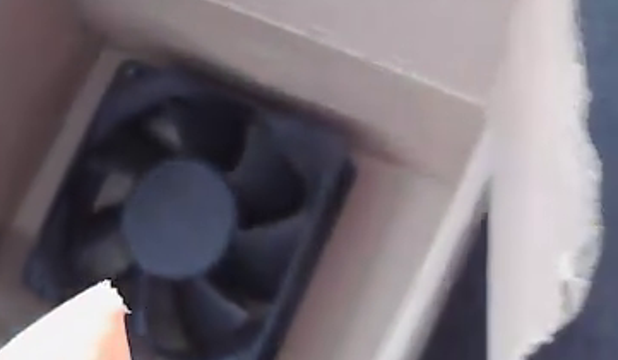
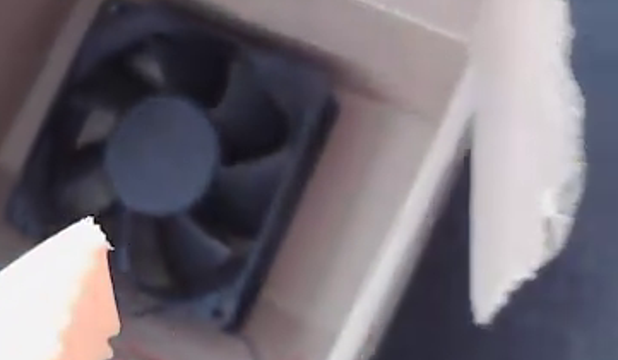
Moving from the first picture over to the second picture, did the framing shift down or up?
down

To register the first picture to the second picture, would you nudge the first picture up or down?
up

